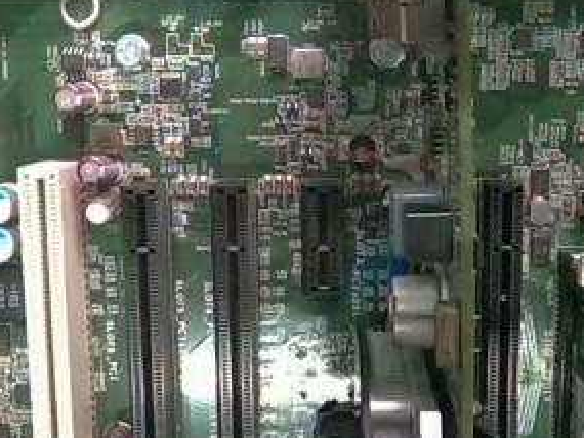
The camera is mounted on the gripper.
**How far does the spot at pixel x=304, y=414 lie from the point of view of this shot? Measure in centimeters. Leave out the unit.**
20

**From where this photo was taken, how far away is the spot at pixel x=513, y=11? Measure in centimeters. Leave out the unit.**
18

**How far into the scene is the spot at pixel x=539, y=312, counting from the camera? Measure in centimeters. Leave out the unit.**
19

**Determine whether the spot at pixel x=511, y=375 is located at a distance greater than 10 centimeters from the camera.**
Yes.

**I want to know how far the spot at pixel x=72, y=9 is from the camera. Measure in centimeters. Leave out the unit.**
18

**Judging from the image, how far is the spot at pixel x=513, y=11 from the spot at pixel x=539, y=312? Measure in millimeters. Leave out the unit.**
71

